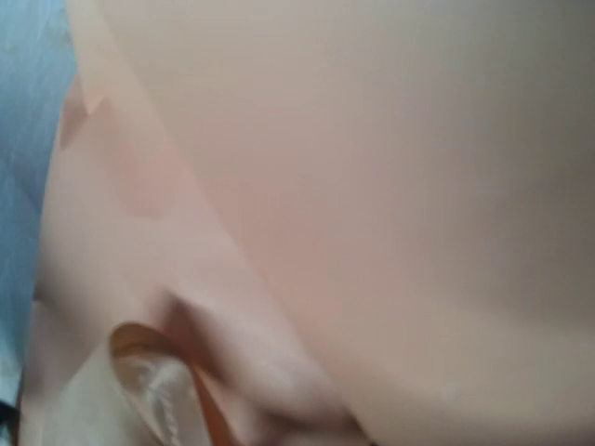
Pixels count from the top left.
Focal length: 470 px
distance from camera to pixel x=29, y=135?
25.9 cm.
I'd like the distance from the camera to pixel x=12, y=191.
26.6 cm.
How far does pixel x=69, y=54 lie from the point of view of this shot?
23.9 cm.
